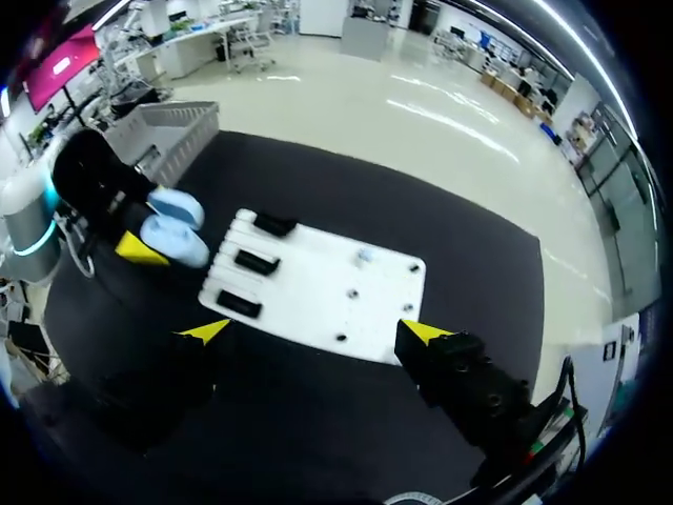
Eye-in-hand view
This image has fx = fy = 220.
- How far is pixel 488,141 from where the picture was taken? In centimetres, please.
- Approximately 185.8 centimetres.
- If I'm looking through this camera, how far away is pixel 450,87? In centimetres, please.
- Somewhere near 250.0 centimetres.
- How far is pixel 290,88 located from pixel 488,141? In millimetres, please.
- 2317 millimetres or so.
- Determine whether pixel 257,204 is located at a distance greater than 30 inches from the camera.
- No.
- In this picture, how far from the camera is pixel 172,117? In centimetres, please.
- I'd say 40.9 centimetres.
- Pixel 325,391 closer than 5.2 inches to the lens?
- No.
